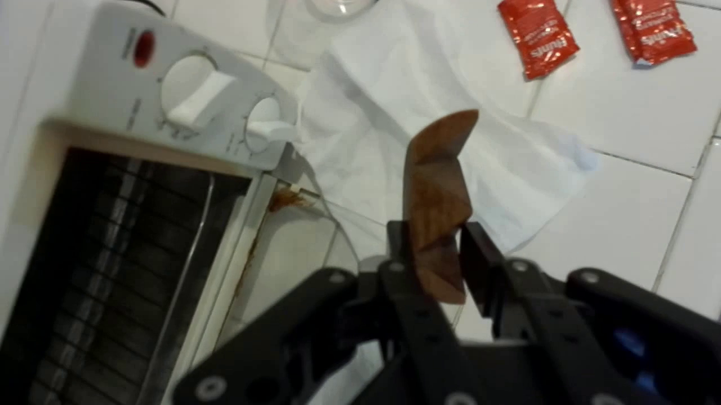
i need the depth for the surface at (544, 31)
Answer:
Its depth is about 30.5 centimeters.
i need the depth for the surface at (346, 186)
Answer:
Its depth is about 32.1 centimeters.
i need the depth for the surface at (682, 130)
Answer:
Its depth is about 28.3 centimeters.
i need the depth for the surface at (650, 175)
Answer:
Its depth is about 28.7 centimeters.
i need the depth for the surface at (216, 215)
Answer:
Its depth is about 34.0 centimeters.
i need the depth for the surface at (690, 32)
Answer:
Its depth is about 28.3 centimeters.
